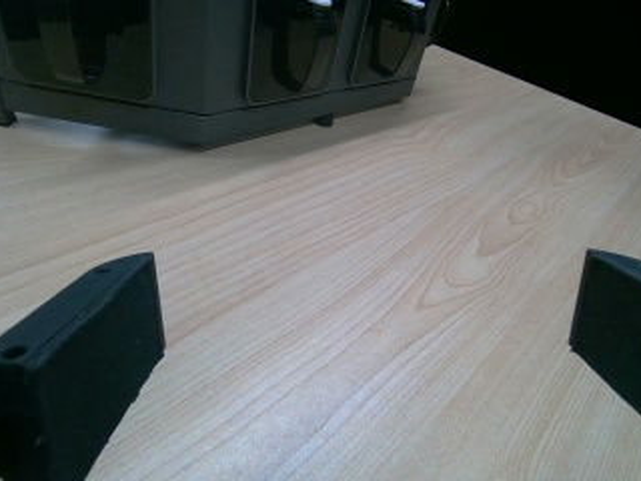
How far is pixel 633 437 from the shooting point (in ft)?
0.625

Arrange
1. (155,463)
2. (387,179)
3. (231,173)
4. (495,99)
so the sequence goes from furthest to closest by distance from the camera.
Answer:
(495,99), (387,179), (231,173), (155,463)

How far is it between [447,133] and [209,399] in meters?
0.358

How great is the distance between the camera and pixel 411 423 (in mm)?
176

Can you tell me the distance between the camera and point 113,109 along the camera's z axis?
29.0 centimetres

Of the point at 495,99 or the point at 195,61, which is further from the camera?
the point at 495,99

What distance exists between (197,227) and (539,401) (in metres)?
0.196

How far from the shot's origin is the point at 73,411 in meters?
0.064

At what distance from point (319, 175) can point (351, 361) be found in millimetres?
164

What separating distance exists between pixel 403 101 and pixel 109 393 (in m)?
0.472

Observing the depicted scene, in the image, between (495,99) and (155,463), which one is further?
(495,99)

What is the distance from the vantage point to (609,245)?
1.054 ft

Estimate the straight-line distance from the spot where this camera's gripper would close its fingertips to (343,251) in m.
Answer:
0.142

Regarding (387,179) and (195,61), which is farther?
(387,179)

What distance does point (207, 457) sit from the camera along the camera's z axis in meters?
0.151

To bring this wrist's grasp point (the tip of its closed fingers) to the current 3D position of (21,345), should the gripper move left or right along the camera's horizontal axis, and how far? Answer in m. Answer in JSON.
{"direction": "left", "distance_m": 0.051}

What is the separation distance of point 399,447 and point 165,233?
0.161 m

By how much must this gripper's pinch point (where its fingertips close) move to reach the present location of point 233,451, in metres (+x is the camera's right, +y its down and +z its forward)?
(-0.041, 0.068, 0.041)

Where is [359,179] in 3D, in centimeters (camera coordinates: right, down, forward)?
(2.9, -4.6, 32.8)

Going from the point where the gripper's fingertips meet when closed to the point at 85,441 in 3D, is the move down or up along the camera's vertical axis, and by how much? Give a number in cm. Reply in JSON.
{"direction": "down", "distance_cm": 2.4}

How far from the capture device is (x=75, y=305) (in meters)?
0.070

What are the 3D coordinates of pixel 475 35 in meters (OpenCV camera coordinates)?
(0.307, -0.406, 0.857)

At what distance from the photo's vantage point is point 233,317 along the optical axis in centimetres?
20.2

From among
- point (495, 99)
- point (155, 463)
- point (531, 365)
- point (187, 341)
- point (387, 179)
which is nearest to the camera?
point (155, 463)

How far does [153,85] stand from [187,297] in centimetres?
15.2

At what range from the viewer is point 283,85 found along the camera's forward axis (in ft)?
1.061

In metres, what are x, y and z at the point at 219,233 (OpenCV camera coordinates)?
(-0.058, -0.004, 0.248)
